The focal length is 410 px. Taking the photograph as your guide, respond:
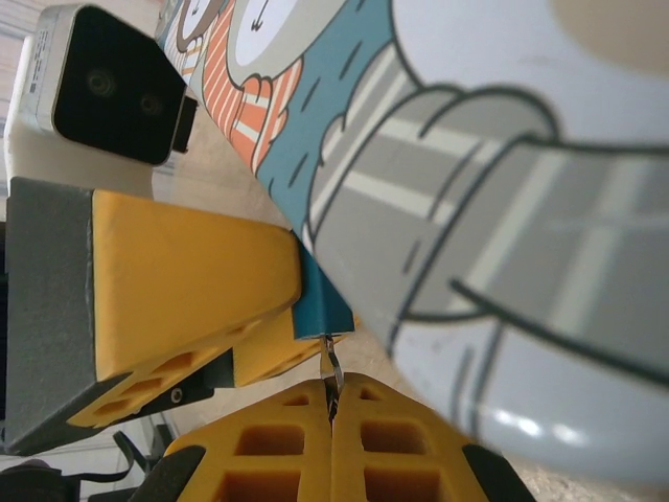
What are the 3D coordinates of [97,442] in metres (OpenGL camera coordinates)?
(-0.337, -0.280, -0.587)

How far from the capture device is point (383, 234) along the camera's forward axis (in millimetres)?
49

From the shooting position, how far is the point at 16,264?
8.5 cm

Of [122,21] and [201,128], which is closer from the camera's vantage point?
[122,21]

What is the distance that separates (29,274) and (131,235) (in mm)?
28

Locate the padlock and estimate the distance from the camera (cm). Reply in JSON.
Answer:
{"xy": [320, 300], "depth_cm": 8.9}

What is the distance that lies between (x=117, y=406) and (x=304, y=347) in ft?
0.164

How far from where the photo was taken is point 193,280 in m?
0.075

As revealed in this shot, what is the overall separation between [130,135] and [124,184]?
0.017 m

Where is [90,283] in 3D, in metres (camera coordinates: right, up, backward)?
(-0.042, -0.006, -0.070)

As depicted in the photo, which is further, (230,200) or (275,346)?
(230,200)

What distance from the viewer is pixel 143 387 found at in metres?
0.086

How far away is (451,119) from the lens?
0.156 ft

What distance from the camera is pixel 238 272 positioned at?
8.0 centimetres

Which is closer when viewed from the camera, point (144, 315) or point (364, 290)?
point (364, 290)

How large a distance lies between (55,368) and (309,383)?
48mm

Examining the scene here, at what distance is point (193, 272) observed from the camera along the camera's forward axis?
75 mm

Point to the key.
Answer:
(332,364)

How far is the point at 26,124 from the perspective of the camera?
127 millimetres
